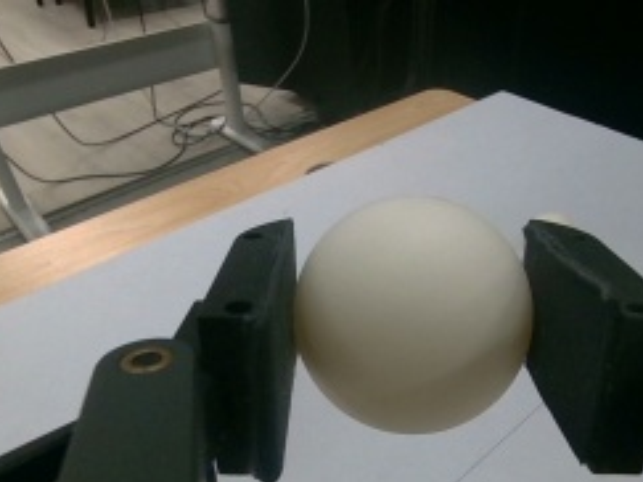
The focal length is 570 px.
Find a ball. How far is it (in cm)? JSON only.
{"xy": [414, 297], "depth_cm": 9.9}
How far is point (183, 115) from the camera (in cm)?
226.5
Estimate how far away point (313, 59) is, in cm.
190.5
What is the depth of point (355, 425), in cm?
31.1
